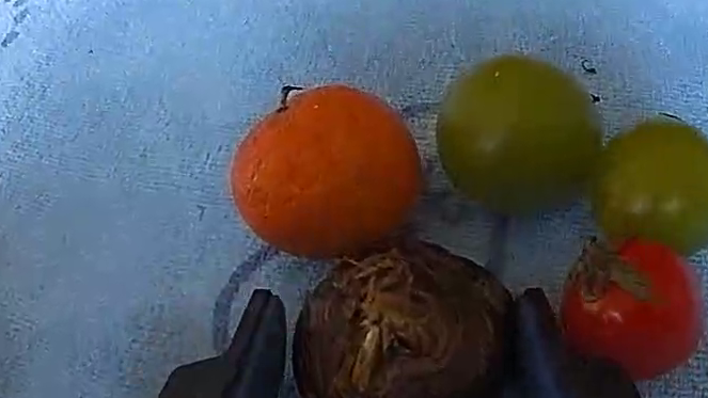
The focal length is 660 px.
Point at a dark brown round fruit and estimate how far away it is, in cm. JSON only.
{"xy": [402, 357], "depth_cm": 10.4}
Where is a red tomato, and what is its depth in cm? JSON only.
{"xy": [633, 300], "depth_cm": 10.4}
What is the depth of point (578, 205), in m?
0.143
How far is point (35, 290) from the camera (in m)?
0.147
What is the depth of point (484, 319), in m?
0.111
